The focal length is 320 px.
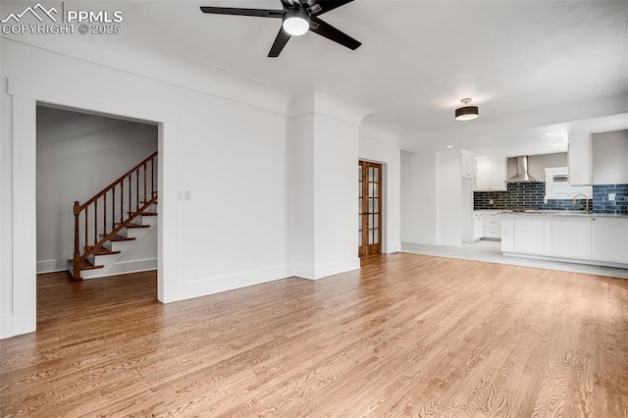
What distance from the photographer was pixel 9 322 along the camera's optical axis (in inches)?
107

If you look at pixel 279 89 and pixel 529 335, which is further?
pixel 279 89

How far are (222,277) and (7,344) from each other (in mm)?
2075

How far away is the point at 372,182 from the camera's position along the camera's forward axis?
711 cm

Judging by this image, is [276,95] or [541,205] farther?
[541,205]

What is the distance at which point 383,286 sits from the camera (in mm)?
4457

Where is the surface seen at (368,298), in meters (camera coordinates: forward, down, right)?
(3.86, 1.08, 0.66)

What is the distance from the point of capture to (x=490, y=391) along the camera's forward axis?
1949mm

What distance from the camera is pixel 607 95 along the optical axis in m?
4.89

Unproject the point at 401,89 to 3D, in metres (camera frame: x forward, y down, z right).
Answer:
(4.72, -1.76, 1.30)

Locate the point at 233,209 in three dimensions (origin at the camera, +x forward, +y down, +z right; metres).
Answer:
(4.34, 0.01, -1.10)

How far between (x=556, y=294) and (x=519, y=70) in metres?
2.85

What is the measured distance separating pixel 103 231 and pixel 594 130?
9.38m

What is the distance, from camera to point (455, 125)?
6.66 metres

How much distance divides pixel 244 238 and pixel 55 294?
7.86 ft

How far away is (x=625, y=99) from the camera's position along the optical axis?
480 centimetres

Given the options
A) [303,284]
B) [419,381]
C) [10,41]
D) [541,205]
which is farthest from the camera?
[541,205]

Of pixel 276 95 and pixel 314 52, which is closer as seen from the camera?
pixel 314 52

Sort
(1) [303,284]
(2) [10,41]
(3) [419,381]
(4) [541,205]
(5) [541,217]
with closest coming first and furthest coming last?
(3) [419,381]
(2) [10,41]
(1) [303,284]
(5) [541,217]
(4) [541,205]

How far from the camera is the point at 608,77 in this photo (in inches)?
166

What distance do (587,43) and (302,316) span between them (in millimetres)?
4092

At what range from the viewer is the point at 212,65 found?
3.85 m

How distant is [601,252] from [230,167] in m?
6.54
